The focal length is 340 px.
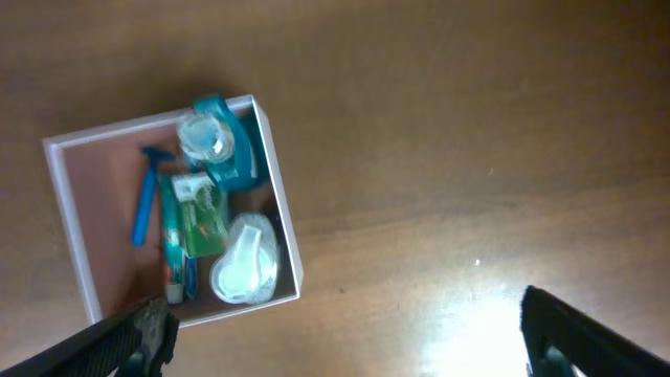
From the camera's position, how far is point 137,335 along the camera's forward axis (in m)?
0.08

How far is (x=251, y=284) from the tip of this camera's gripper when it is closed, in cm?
16.8

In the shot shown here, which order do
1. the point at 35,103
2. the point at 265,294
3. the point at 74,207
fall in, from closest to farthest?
the point at 265,294, the point at 74,207, the point at 35,103

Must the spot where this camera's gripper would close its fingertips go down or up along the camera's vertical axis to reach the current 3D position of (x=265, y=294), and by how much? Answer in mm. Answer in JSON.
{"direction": "down", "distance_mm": 58}

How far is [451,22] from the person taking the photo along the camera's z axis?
0.42 meters

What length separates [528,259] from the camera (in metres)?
0.42

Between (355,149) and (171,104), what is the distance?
0.742 feet

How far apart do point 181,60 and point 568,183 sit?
50.1cm

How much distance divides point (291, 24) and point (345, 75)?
0.09 m

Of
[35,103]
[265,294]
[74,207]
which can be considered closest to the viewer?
[265,294]

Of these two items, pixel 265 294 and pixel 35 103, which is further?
pixel 35 103

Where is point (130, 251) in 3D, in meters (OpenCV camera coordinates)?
(-0.234, 0.075, 0.392)

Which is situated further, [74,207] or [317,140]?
[317,140]

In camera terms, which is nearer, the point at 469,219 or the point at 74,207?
the point at 74,207

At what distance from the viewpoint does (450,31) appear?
1.369ft

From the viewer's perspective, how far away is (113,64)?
39.9 cm

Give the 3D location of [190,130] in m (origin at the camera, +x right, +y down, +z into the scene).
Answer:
(-0.097, -0.039, 0.233)

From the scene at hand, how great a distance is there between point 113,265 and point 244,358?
0.604 ft

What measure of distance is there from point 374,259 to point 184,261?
22.2cm

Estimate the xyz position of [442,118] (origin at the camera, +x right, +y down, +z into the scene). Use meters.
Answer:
(0.136, -0.084, 0.417)

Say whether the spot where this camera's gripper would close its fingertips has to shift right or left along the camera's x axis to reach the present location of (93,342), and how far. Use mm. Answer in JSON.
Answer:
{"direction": "left", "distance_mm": 47}

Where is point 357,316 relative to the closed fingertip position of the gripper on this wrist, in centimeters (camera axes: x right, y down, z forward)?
(3.1, 12.3, 31.9)

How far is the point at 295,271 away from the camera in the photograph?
332mm

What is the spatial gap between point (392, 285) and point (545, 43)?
0.36 metres

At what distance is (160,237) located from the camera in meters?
0.40

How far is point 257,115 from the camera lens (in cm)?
31.3

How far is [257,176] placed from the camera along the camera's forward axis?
0.33 meters
